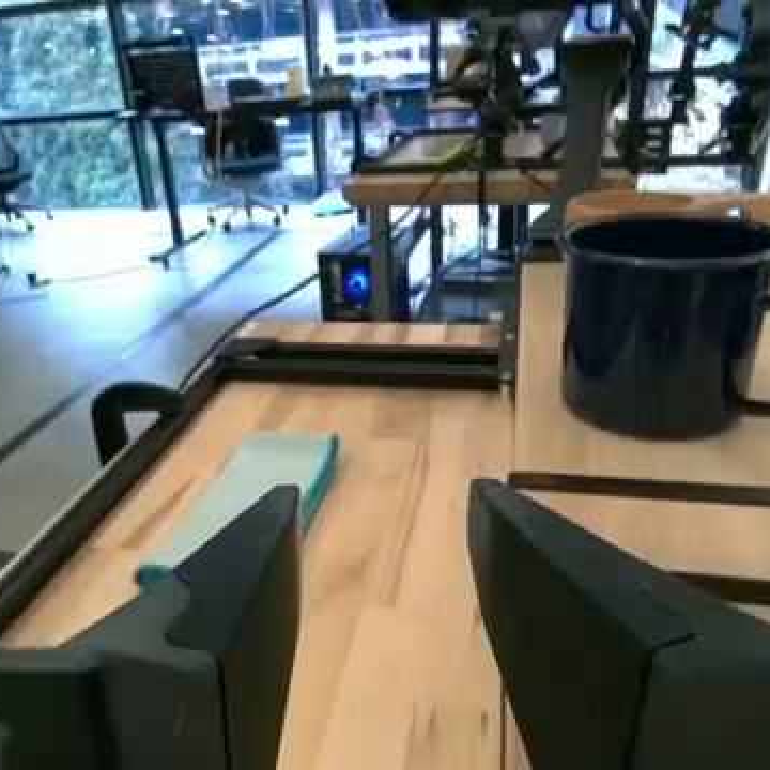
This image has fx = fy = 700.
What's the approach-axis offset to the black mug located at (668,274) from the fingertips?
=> 20.0 cm along the approach axis.
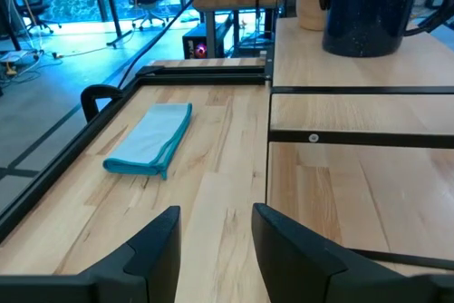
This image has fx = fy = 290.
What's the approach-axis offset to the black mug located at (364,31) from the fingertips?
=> 26.6 cm along the approach axis.
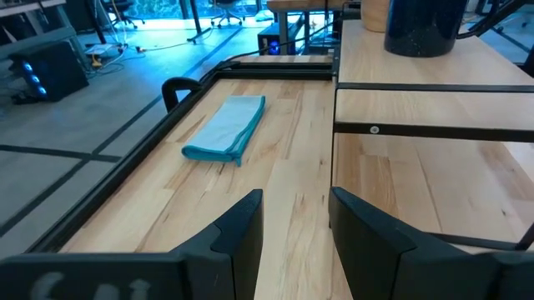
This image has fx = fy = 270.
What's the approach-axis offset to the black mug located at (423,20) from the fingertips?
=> 26.7 cm along the approach axis.
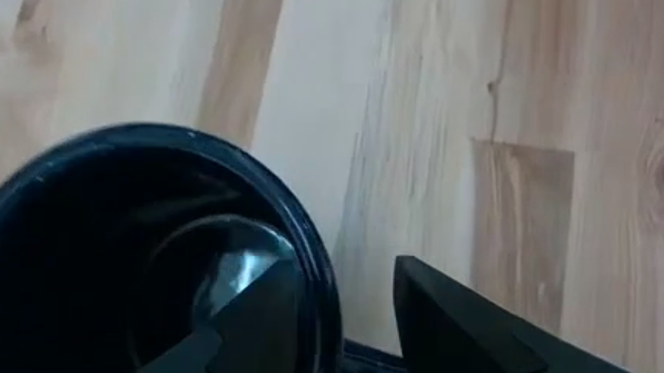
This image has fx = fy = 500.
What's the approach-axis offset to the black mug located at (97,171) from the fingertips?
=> 2.9 cm along the approach axis.
